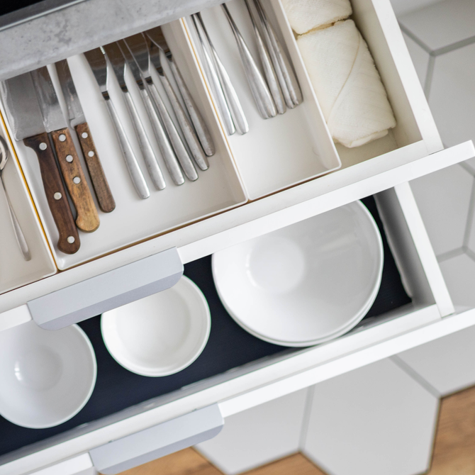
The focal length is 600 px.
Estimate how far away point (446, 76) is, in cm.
92.8
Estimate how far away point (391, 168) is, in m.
0.54
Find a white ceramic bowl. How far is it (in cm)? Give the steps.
Location: (303, 277)
Edges: (225, 306), (381, 248)
Span in the image = √((381 - 225)² + (306 - 248)²) = 166 px
True span ≈ 18.7 cm
Distance = focal length × true span / span in the image = 600 × 18.7 / 166 = 67.6 cm
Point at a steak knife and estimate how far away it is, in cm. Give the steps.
Location: (42, 149)
Edges: (13, 78), (75, 252)
Span in the image = √((75 - 13)² + (252 - 78)²) = 185 px
True span ≈ 19.1 cm
Distance = focal length × true span / span in the image = 600 × 19.1 / 185 = 61.9 cm
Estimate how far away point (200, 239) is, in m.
0.53
